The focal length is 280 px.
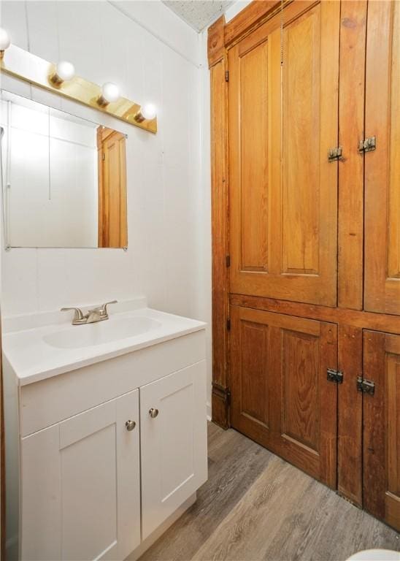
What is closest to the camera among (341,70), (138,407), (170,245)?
(138,407)

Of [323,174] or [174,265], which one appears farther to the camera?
[174,265]

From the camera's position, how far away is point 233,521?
118 cm

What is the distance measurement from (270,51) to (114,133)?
36.4 inches

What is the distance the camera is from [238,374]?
175cm

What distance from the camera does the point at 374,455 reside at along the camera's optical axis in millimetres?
1173

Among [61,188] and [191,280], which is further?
[191,280]

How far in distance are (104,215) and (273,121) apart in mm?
1014

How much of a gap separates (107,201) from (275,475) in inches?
64.6

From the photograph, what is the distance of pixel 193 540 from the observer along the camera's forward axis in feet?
3.65

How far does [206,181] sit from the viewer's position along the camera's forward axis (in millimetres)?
1876

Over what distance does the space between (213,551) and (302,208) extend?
151cm

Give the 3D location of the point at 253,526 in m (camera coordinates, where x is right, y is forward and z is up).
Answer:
(0.23, 1.17, -1.03)

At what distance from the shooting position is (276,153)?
4.83ft

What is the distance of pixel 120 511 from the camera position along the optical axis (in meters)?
0.93

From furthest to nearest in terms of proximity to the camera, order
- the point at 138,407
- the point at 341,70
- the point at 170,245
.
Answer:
the point at 170,245
the point at 341,70
the point at 138,407

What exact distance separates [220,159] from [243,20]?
2.38ft

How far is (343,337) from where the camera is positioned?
126 cm

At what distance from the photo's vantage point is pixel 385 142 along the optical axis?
1098 mm

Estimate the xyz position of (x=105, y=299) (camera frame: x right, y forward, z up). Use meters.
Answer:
(-0.48, 1.42, -0.09)

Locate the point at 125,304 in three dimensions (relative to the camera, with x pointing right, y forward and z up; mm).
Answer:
(-398, 1491, -127)

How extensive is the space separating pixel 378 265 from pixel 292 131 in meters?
0.78
